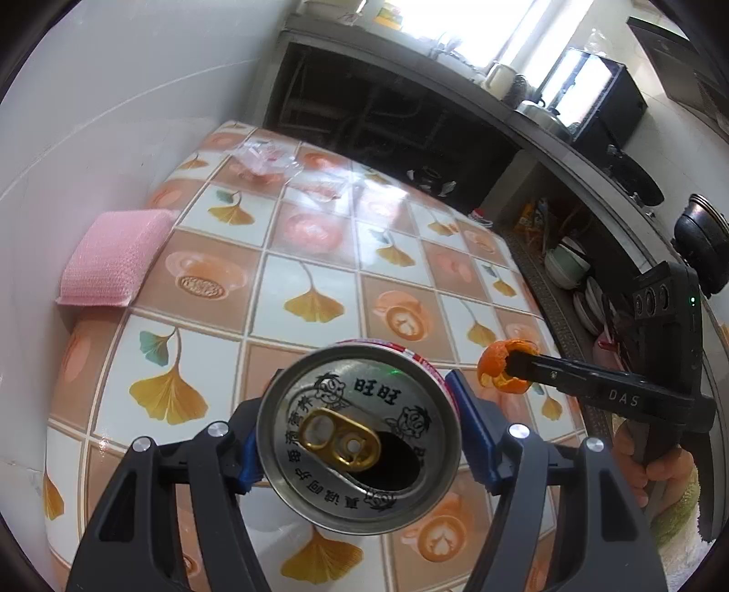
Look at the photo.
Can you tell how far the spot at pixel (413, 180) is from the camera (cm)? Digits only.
112.5
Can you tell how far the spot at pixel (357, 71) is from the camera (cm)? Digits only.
78.6
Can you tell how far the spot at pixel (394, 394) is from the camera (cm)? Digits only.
8.3
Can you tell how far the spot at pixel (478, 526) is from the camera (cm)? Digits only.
15.8
